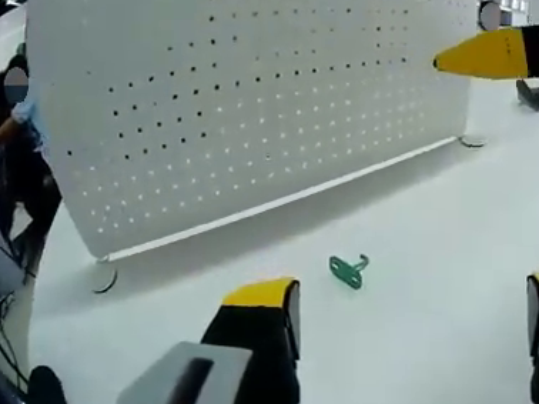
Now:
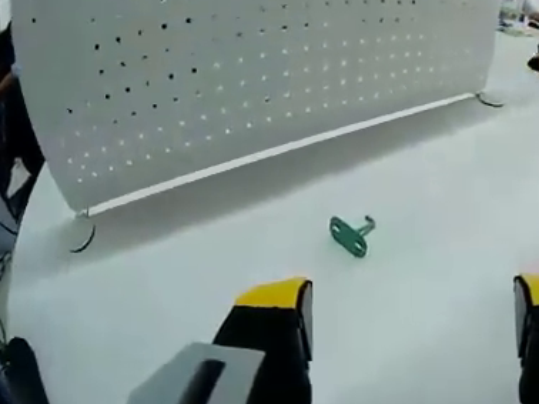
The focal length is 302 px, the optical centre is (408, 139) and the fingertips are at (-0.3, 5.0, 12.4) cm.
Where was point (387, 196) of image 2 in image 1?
[381, 235]
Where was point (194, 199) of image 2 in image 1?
[206, 247]
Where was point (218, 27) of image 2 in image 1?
[221, 97]
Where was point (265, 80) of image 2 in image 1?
[266, 142]
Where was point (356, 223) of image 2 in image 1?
[353, 260]
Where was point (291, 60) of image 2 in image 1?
[287, 123]
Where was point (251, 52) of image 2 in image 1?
[251, 117]
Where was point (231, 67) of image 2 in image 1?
[235, 131]
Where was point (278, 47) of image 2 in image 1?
[275, 113]
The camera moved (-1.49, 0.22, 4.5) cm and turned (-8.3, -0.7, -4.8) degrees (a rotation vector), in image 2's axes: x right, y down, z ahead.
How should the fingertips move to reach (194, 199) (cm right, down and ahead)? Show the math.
Same point in image 1: (206, 247)
Lens distortion: too large to triangulate
Depth ≈ 26.3 cm
Right of the camera ≈ -23.2 cm
Down from the camera ≈ 6.5 cm
Offset = (right, down, depth) − fingertips = (-23.2, 6.5, 26.3) − (-0.3, 5.0, 12.4) = (-22.9, 1.5, 13.9) cm
Between the fingers? no
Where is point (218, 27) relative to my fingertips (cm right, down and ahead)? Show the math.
Same point in image 1: (221, 97)
Lens distortion: too large to triangulate
Depth ≈ 23.8 cm
Right of the camera ≈ -18.6 cm
Down from the camera ≈ -10.9 cm
Offset = (right, down, depth) − fingertips = (-18.6, -10.9, 23.8) − (-0.3, 5.0, 12.4) = (-18.3, -15.9, 11.4) cm
Between the fingers? no
